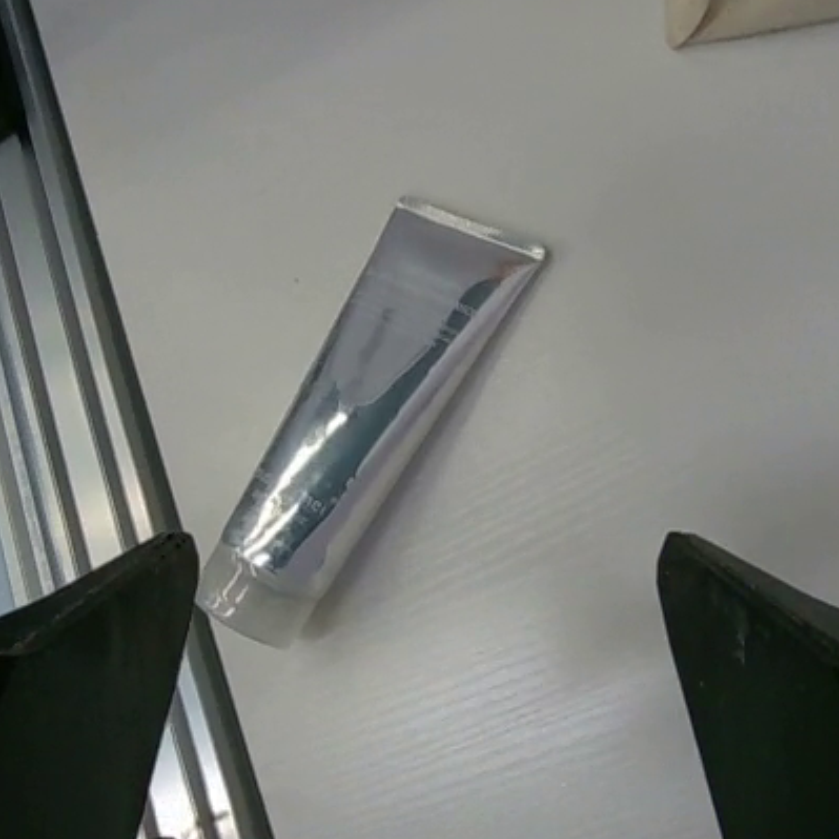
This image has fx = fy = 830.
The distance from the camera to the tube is 13.8 in.
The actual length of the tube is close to 7.8 in.
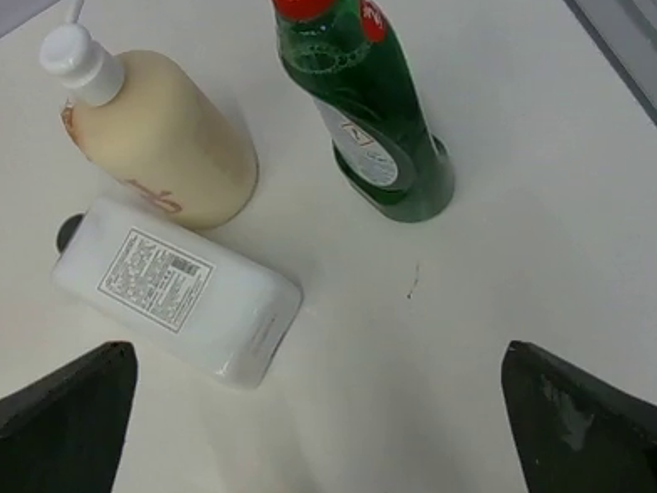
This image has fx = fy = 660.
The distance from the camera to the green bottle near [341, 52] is 11.2 in.
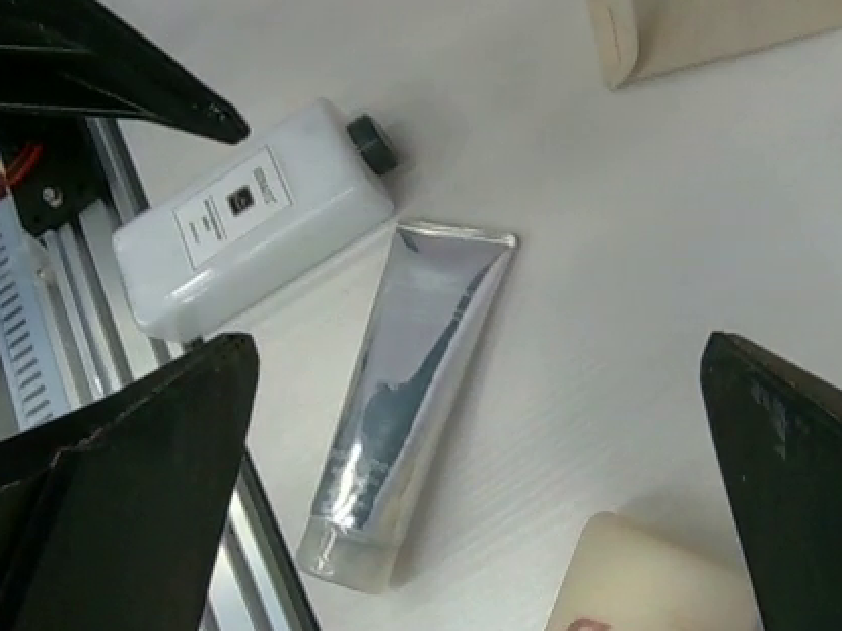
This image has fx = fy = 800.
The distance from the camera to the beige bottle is 12.2 in.
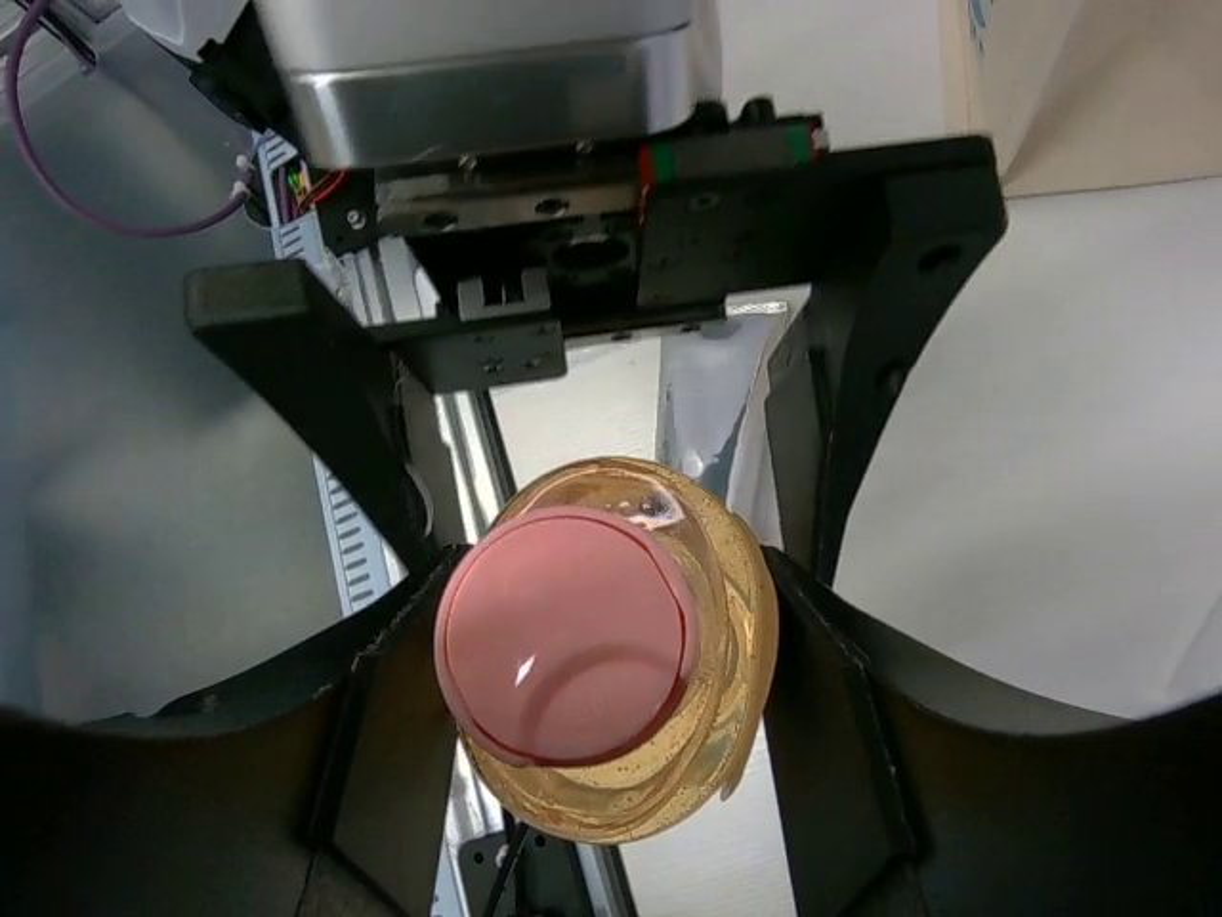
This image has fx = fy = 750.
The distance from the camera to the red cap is 3.8 in.
